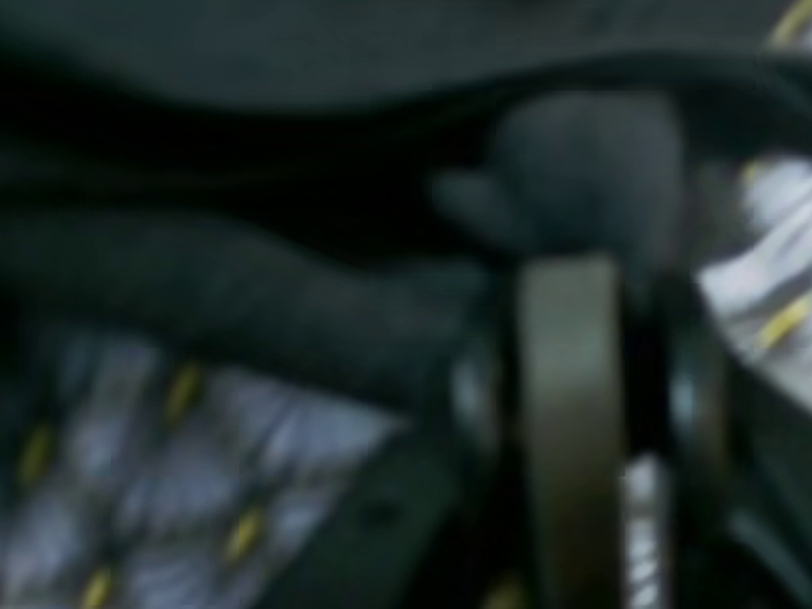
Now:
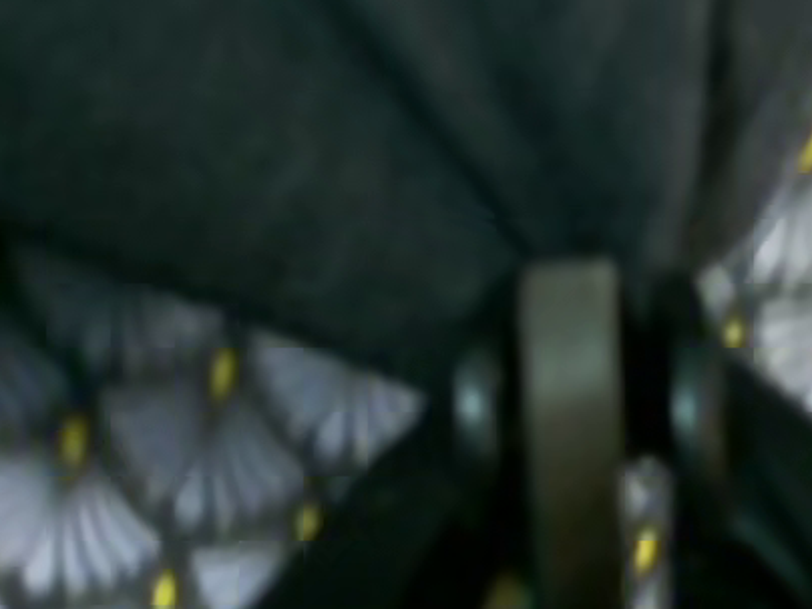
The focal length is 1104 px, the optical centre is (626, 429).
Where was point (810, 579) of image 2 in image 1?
on the gripper
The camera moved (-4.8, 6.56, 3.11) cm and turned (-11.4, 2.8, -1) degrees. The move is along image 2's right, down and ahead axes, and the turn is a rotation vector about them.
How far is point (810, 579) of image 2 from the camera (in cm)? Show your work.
Match in image 1: it moves with the camera, so can't triangulate
Depth: about 7.8 cm
